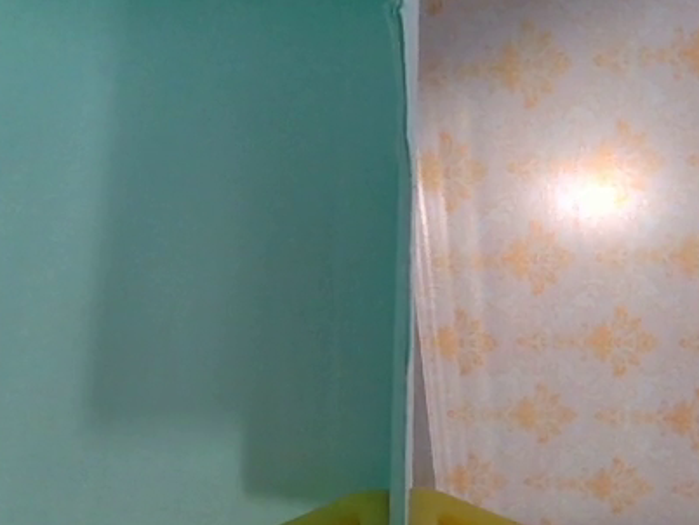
From the lens, the spot at pixel (506, 364) is about 21.8in away.
Out of the spot at pixel (166, 518) and the spot at pixel (468, 409), closest to the camera is the spot at pixel (166, 518).
In terms of distance to the camera, between the spot at pixel (376, 498) and the card @ (96, 289) the larger belongs to the card @ (96, 289).
From the camera's viewpoint, the farther of the spot at pixel (585, 119) and the spot at pixel (19, 249) is the spot at pixel (585, 119).
The camera is separated from the spot at pixel (534, 343) by 21.3in.
In the real scene, the card @ (96, 289) and the spot at pixel (19, 249) are separated by 0.6in, point to point.
